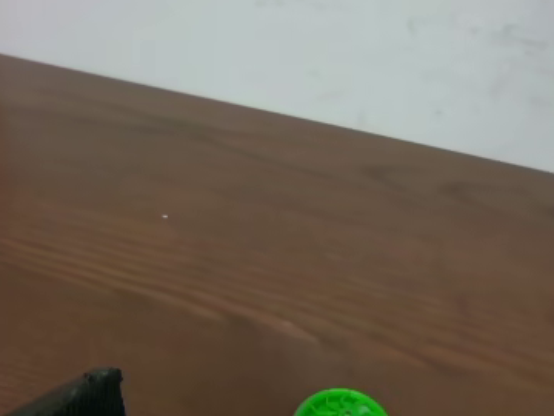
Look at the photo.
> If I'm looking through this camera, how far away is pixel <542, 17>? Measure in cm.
Roughly 48.5 cm.
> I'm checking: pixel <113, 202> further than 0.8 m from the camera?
No.
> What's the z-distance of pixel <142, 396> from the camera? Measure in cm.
Roughly 28.0 cm.
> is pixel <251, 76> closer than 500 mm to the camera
No.
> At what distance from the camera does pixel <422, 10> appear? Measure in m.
Roughly 0.517 m.
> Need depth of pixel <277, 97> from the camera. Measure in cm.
Roughly 61.3 cm.
